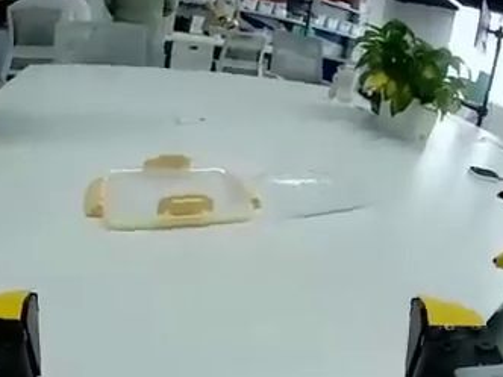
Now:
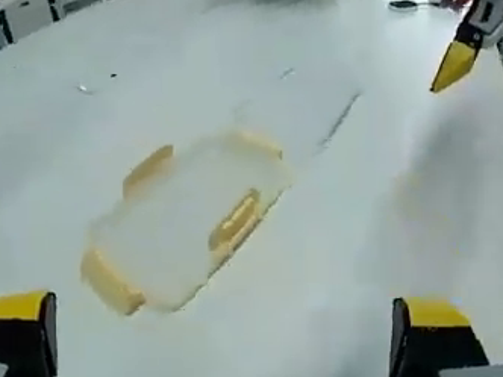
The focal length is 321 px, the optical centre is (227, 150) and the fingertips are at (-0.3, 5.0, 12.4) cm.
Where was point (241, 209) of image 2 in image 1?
[191, 200]
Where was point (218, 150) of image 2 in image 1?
[218, 179]
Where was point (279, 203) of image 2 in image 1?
[226, 224]
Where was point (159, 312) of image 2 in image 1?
[104, 224]
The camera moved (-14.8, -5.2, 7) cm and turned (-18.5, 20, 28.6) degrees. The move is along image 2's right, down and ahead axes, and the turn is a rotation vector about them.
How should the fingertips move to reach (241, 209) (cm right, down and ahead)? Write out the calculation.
In image 1: (191, 200)
Lens distortion: small
Corrected for the turn = (191, 200) rotated by (18.5, -20, -28.6) degrees = (78, 141)
Parallax in x = 78 - 241 = -163 px
Pixels from centre = 78 - 227 = -149 px
Depth = (focal length × move right - pixels from centre × move ahead) / parallax = (321 × (-14.8) - (-149) × 7) / (-163) = (-4750.8 - (-1043)) / (-163) = -3707.8 / (-163) = 22.7 cm
Right of the camera = (x - centre x) × depth / focal length = (241 - 227) × 22.7 / 321 = 1.0 cm
Down from the camera = (y - centre y) × depth / focal length = (209 - 150) × 22.7 / 321 = 4.2 cm
From the fingertips = (right, down, depth) - fingertips = (1.0, 4.2, 22.7) - (-0.3, 5.0, 12.4) = (1.3, -0.8, 10.3) cm
Between the fingers? no
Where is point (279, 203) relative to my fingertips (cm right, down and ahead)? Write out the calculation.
In image 1: (226, 224)
Lens distortion: small
Corrected for the turn = (226, 224) rotated by (18.5, -20, -28.6) degrees = (126, 143)
Parallax in x = 126 - 279 = -153 px
Pixels from centre = 126 - 227 = -101 px
Depth = (focal length × move right - pixels from centre × move ahead) / parallax = (321 × (-14.8) - (-101) × 7) / (-153) = (-4750.8 - (-707)) / (-153) = -4043.8 / (-153) = 26.4 cm
Right of the camera = (x - centre x) × depth / focal length = (279 - 227) × 26.4 / 321 = 4.3 cm
Down from the camera = (y - centre y) × depth / focal length = (203 - 150) × 26.4 / 321 = 4.4 cm
From the fingertips = (right, down, depth) - fingertips = (4.3, 4.4, 26.4) - (-0.3, 5.0, 12.4) = (4.6, -0.6, 14.0) cm
Between the fingers? no
